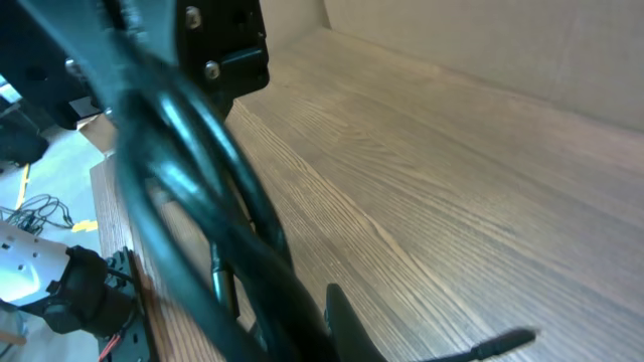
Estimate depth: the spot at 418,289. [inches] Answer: 16.6 in
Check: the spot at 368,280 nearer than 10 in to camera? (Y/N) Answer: N
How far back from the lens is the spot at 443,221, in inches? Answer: 18.6 in
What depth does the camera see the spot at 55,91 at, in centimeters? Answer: 13.7 cm
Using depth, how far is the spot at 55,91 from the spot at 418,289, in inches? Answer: 16.3 in
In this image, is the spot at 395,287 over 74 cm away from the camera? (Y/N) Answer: N
